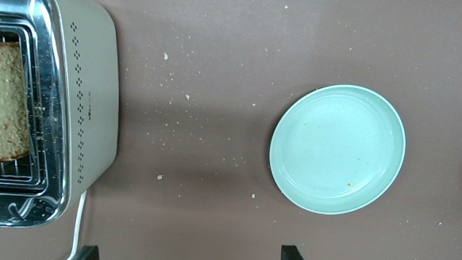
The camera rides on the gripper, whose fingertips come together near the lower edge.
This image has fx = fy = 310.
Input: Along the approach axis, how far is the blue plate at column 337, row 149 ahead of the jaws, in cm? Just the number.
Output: 30.5
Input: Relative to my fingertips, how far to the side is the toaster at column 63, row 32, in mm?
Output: 121 left
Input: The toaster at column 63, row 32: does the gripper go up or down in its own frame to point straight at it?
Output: up
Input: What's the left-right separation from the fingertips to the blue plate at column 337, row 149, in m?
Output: 0.203 right
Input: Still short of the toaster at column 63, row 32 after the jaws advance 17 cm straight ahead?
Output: No
